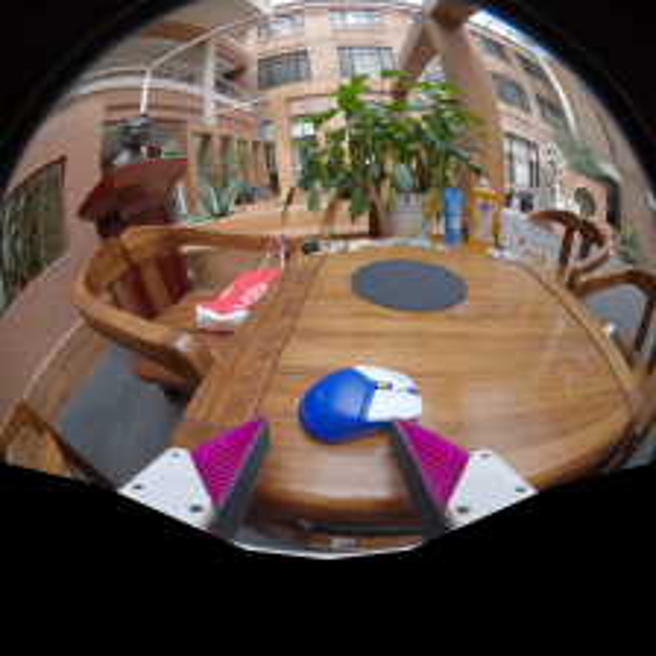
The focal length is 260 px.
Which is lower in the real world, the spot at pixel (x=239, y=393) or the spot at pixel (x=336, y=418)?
the spot at pixel (x=239, y=393)

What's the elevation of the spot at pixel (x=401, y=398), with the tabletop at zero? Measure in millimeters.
23 mm

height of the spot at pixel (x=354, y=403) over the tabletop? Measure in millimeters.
33 mm

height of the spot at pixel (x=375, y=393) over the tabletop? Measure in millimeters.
32 mm

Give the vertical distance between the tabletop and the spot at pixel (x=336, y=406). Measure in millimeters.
31 mm

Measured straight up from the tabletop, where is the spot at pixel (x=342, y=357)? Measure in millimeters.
0 mm

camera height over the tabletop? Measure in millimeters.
194 mm

